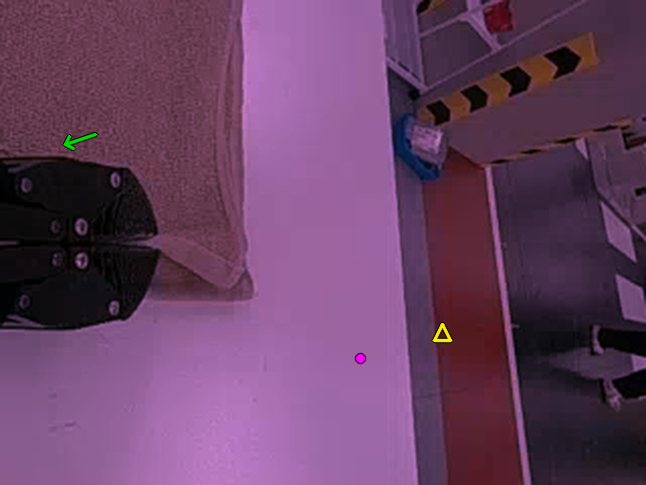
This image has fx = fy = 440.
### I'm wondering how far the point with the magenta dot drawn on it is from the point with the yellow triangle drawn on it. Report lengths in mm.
1864

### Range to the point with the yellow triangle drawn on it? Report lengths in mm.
2085

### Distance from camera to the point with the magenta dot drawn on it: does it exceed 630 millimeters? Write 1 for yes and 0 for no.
0

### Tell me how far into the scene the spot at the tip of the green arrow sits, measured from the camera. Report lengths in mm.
198

